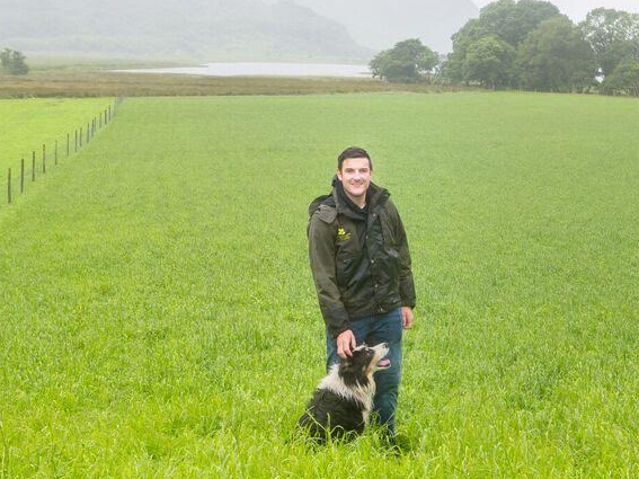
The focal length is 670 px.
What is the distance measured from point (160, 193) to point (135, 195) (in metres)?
1.15

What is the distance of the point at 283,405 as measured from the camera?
8.15 metres

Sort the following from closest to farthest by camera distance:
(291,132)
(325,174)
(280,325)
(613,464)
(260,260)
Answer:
1. (613,464)
2. (280,325)
3. (260,260)
4. (325,174)
5. (291,132)

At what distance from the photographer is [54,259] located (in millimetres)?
19508

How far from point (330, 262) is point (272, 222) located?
61.3 ft

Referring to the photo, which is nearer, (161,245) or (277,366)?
(277,366)

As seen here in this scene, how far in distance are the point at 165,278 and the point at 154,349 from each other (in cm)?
557

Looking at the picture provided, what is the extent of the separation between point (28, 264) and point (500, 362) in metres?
13.7

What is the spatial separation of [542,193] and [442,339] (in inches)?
868

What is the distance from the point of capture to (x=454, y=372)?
34.7 feet

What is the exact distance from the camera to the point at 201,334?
12484 millimetres

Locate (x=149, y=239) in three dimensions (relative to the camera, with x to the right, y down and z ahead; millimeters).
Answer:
(-5460, -7, 21944)

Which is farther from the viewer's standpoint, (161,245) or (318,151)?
(318,151)

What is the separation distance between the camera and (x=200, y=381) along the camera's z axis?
9840mm

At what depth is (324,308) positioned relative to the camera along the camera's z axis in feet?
21.2

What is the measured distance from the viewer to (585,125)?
6786 centimetres

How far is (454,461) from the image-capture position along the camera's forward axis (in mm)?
5754

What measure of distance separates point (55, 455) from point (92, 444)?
0.48 m

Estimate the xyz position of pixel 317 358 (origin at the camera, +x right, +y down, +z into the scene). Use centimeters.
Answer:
(-3, 196, 1114)

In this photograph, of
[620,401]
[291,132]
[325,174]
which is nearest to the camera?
[620,401]

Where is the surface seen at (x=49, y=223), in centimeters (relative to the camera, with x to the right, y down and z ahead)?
(-976, -58, 2484)

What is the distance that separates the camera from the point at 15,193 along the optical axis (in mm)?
32702

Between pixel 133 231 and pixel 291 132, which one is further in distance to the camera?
pixel 291 132
